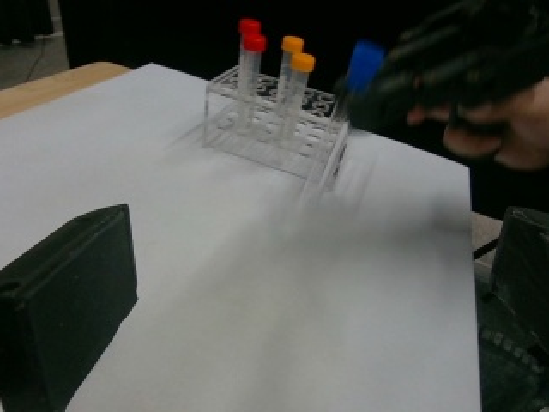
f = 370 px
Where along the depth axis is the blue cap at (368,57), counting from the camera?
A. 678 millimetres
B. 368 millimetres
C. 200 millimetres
C. 200 millimetres
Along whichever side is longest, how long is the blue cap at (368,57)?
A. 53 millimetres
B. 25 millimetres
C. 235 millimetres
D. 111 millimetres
B. 25 millimetres
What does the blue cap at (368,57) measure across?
15 millimetres.
